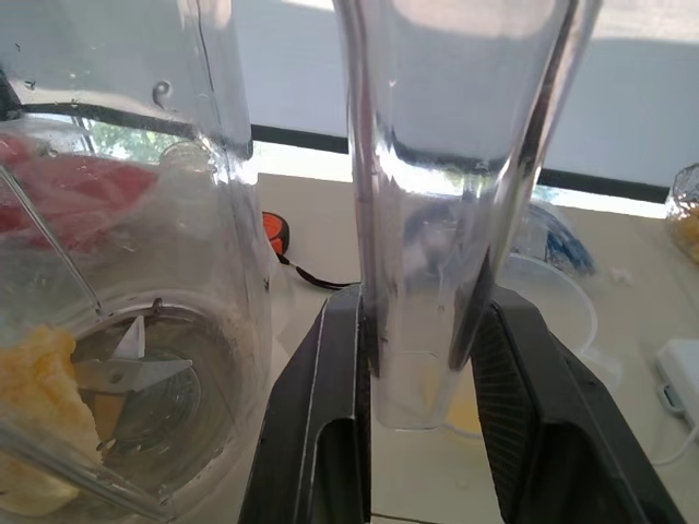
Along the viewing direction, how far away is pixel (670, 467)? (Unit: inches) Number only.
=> 11.8
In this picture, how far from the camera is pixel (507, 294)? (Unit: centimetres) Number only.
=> 8.1
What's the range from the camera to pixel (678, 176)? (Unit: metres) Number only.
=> 0.534
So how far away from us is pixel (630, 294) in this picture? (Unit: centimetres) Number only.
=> 42.6
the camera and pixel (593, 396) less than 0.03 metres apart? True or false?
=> false
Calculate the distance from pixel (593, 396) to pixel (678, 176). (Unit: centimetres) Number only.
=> 62.2
